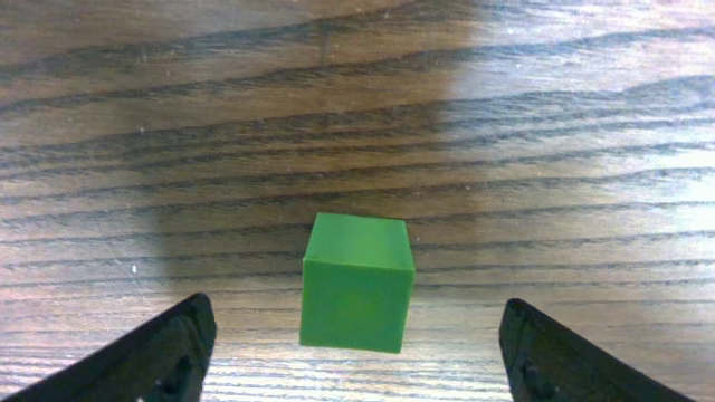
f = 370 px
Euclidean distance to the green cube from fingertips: 2.1 centimetres
